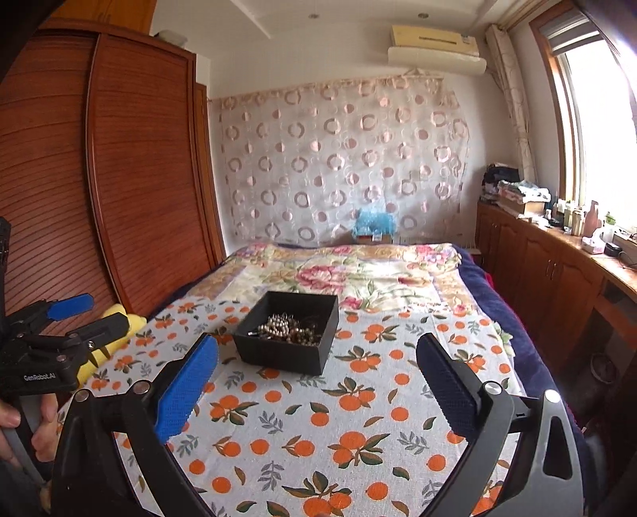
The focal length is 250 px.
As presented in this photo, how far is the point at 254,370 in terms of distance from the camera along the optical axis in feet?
1.07

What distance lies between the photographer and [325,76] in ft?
5.48

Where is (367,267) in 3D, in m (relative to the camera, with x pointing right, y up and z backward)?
(0.269, 0.005, -1.293)

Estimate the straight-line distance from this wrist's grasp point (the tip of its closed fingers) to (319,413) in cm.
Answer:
18.7

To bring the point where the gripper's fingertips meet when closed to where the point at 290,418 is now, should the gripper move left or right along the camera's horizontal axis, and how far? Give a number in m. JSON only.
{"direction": "left", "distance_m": 0.033}

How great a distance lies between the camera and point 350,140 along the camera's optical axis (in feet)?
6.16

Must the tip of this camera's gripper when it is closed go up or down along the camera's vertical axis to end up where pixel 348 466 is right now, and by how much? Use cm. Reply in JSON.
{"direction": "down", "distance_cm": 16.5}

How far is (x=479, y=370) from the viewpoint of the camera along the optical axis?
0.27 m

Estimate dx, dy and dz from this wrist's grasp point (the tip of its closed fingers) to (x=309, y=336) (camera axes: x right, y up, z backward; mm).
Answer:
(-12, -65, -227)

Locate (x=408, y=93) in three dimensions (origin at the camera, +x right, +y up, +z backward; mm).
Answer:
(777, 1487, -1589)

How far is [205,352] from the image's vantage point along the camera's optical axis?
96 mm

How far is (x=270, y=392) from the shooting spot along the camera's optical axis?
0.29 metres

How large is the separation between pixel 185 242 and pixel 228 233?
125.4cm

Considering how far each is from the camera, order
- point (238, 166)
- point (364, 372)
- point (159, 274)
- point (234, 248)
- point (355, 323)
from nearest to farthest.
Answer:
point (364, 372), point (355, 323), point (159, 274), point (238, 166), point (234, 248)

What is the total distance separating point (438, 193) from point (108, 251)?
2.29 meters

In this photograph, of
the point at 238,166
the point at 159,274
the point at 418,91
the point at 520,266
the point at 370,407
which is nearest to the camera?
the point at 370,407

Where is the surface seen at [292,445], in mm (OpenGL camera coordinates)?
(-27, -194, -217)

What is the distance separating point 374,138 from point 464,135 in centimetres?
82.9

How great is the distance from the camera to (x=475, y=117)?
5.013 feet

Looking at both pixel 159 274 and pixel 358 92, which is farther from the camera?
pixel 358 92

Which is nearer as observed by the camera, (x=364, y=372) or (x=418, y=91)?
(x=364, y=372)

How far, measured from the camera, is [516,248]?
1.26 m

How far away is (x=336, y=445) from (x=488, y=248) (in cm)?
209.7

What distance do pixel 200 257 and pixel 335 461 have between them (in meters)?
1.38

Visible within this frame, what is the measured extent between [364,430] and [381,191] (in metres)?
2.06

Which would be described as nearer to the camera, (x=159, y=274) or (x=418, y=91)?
(x=159, y=274)

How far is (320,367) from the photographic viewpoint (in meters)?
0.30
